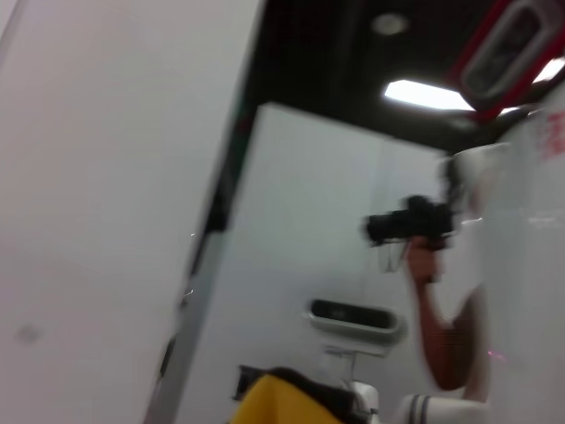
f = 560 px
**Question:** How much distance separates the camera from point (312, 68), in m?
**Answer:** 2.67m

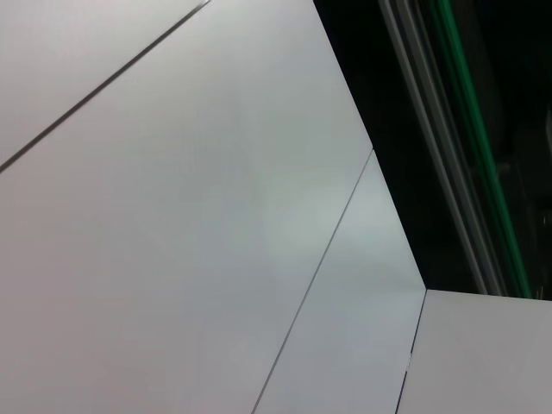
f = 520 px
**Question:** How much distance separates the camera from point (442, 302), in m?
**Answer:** 1.07m

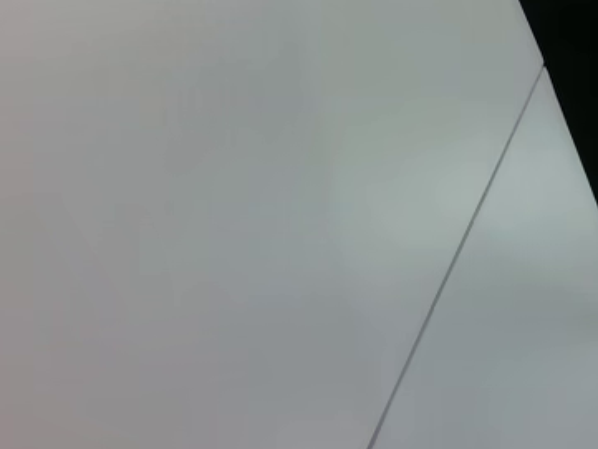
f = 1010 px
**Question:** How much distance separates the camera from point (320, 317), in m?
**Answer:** 0.64m

